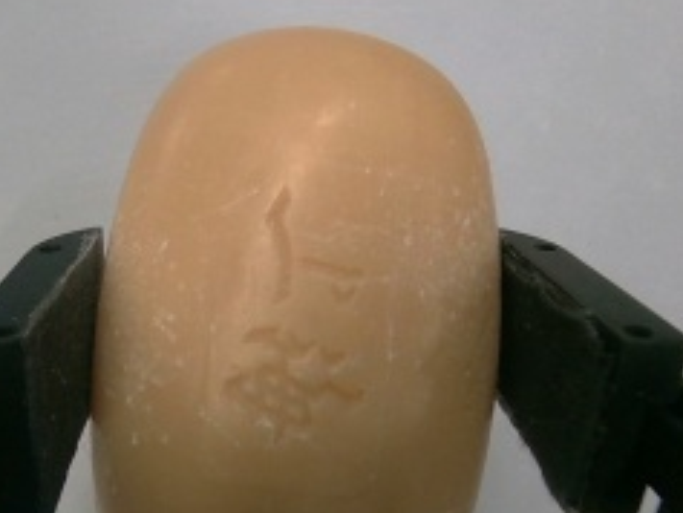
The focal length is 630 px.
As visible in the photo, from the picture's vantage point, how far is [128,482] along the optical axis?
80 mm

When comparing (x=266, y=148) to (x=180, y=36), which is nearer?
(x=266, y=148)

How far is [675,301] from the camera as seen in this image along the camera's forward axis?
0.163 meters

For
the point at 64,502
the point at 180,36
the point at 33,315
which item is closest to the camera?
the point at 33,315

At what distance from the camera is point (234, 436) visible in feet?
0.251

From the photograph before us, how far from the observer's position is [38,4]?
154 millimetres

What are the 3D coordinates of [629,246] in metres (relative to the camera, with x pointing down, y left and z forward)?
(-0.002, -0.069, 0.164)

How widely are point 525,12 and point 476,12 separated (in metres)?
0.013

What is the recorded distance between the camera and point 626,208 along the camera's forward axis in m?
0.166

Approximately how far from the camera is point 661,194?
0.553 ft

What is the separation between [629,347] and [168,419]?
0.056 metres

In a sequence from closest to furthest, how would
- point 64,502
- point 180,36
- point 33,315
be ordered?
point 33,315 → point 64,502 → point 180,36

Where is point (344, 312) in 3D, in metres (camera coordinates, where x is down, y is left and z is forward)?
(0.007, 0.000, 0.080)

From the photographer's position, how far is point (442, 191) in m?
0.091

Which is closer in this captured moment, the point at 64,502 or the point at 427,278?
the point at 427,278

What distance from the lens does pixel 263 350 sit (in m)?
0.078

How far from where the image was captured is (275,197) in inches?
3.24

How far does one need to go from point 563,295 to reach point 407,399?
2.6 centimetres

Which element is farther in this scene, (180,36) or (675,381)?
(180,36)

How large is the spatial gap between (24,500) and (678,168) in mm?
166

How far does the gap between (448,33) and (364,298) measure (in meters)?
0.111

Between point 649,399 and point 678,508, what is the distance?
0.041 ft

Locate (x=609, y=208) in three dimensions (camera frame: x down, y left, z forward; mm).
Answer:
(-11, -65, 166)
